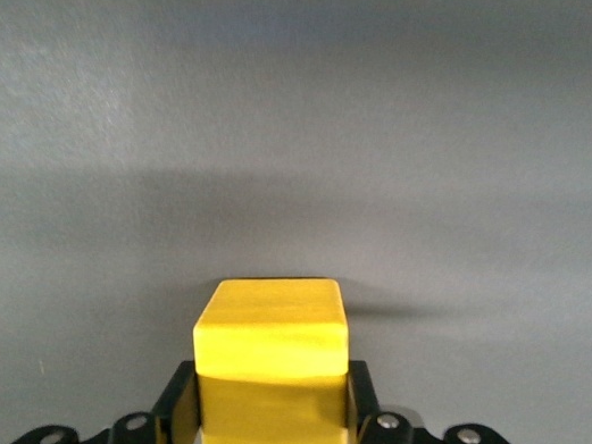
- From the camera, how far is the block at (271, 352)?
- 14.2 cm
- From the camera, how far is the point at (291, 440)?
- 14.9 cm
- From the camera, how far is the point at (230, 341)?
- 14.2 cm
